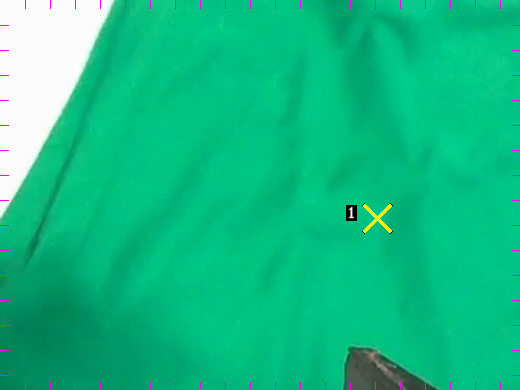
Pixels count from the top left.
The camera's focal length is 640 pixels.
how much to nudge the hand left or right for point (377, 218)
right 9.6 centimetres
